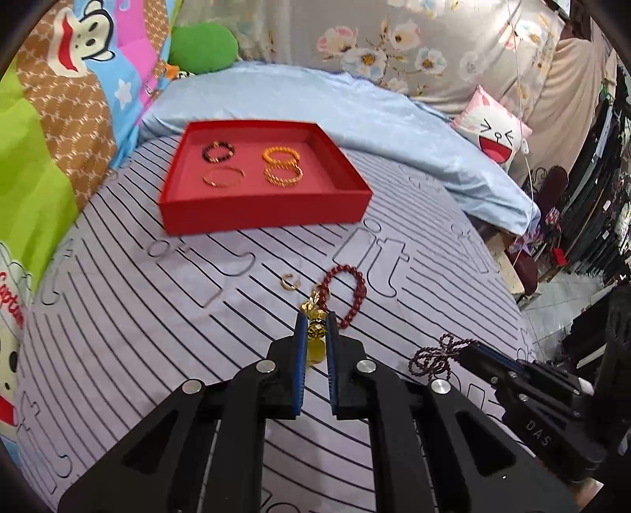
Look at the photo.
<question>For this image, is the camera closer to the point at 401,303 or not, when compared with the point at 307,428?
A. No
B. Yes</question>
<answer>A</answer>
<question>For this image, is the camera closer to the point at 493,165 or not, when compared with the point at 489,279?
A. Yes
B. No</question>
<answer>B</answer>
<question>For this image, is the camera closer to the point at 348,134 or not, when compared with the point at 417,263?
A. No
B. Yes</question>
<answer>A</answer>
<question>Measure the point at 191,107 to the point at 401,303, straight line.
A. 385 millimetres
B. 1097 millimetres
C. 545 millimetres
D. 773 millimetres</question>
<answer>C</answer>
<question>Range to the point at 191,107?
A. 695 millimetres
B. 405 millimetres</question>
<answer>B</answer>
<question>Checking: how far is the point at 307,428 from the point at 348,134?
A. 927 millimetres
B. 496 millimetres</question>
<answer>B</answer>
